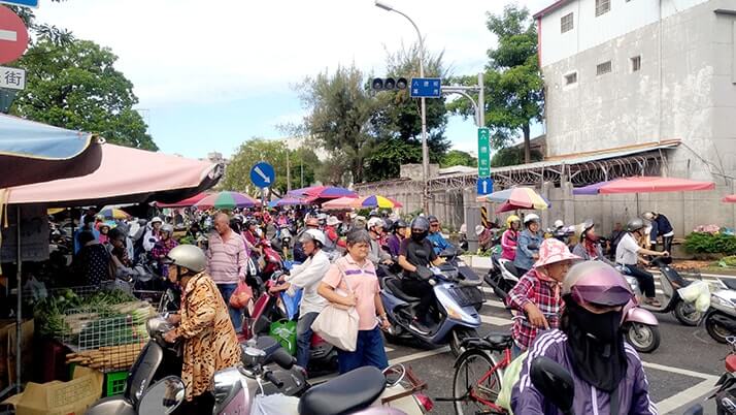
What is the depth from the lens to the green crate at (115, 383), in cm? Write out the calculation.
Edges: (115, 370), (115, 395)
Real span across the view ≈ 19.7 cm
Span in the image = 395 − 370 = 25 px
Focal length ≈ 550 px
Depth = focal length × real span ÷ span in the image = 550 × 19.7 ÷ 25 = 433.4 cm
